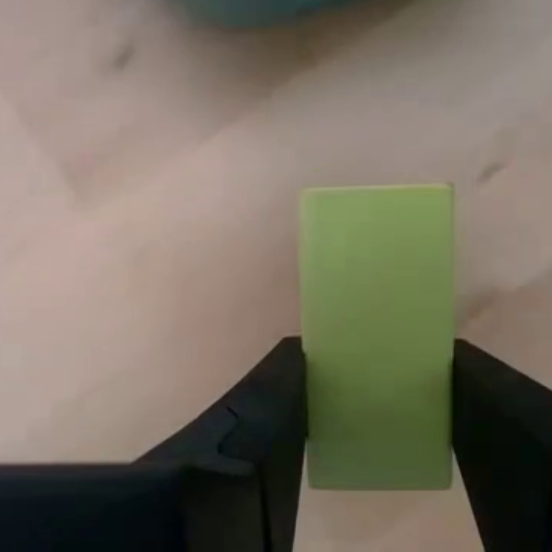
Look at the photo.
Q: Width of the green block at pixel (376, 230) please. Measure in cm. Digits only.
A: 2.8
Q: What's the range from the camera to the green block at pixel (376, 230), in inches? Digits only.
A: 3.6
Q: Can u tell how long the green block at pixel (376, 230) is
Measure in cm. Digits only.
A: 5.8
